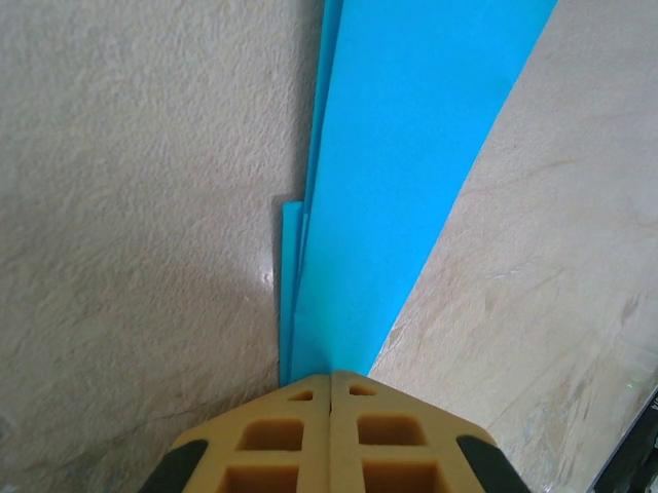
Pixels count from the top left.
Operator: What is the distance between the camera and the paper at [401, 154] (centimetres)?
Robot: Approx. 8.5 cm
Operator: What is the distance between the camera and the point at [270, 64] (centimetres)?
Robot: Approx. 6.8 cm
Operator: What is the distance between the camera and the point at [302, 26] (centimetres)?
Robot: Approx. 7.0 cm
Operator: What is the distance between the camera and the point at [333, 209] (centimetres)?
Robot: Approx. 8.0 cm
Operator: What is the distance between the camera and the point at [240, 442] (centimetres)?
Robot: Approx. 6.5 cm
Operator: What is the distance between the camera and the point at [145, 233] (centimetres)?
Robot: Approx. 6.3 cm
